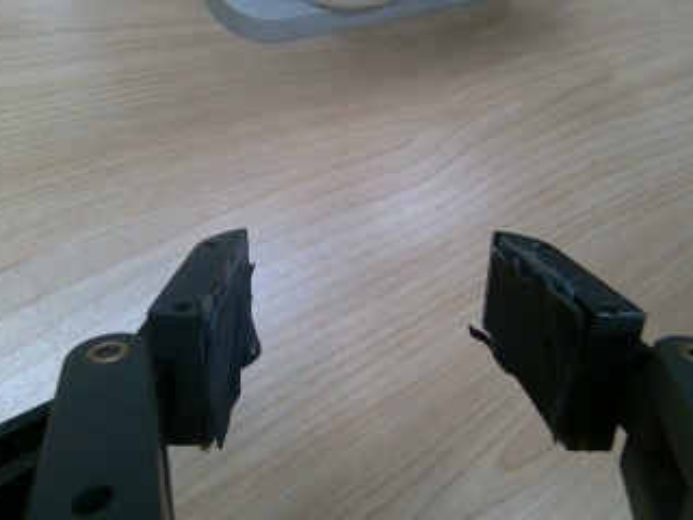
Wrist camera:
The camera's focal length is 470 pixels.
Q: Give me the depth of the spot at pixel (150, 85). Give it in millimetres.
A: Around 180 mm.
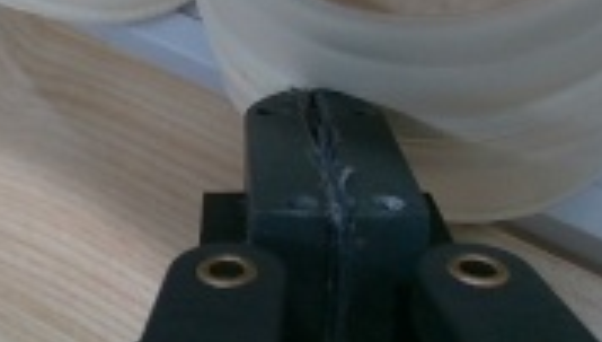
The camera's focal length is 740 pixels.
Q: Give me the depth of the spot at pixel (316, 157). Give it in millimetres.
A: Around 86 mm.
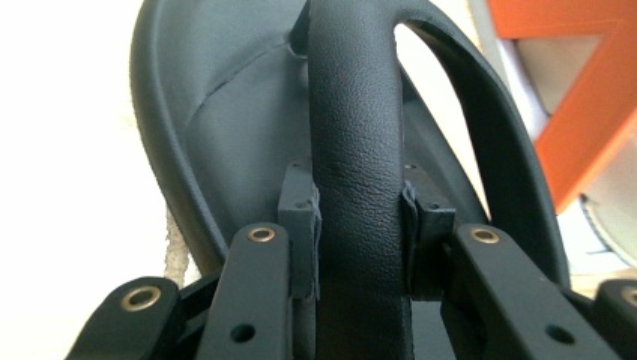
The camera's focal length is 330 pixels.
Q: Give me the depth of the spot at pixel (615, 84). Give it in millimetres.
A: Around 139 mm.
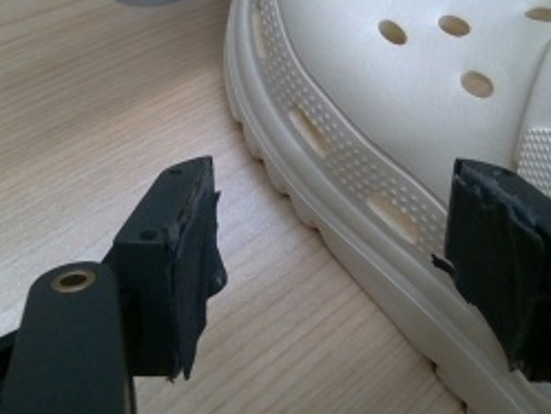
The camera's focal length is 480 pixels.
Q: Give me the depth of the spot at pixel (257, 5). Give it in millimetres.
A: Around 155 mm.
